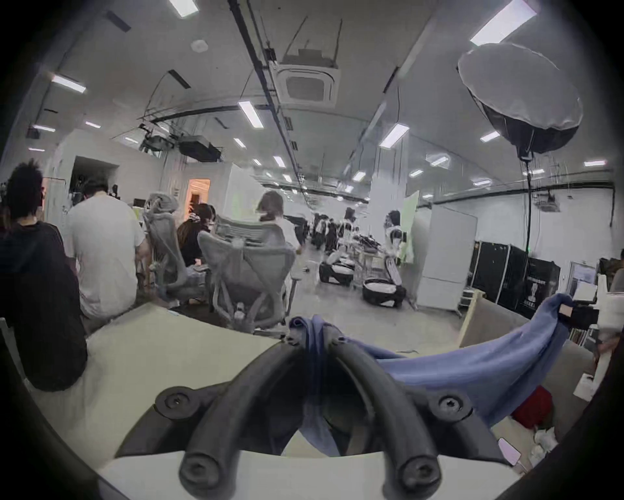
depth from camera for point (331, 108)
Tell me briefly.
Answer:
Point (331, 108) has a depth from the camera of 15.2 feet.
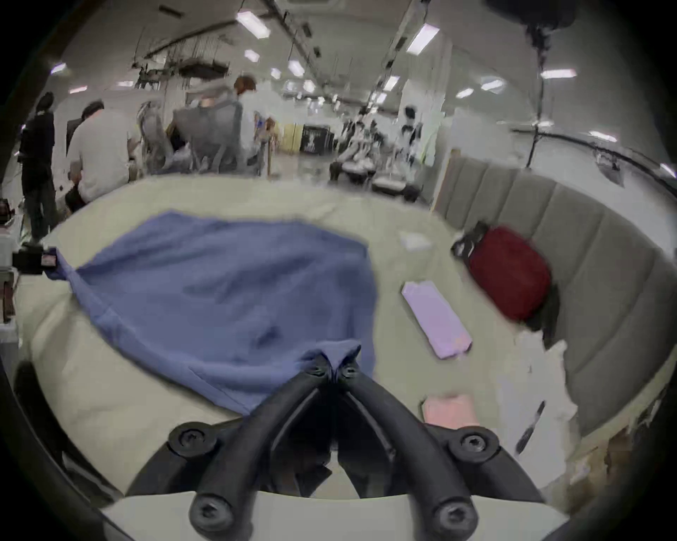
depth from camera for point (440, 226)
Tell me briefly.
Answer:
Point (440, 226) has a depth from the camera of 2.5 feet.
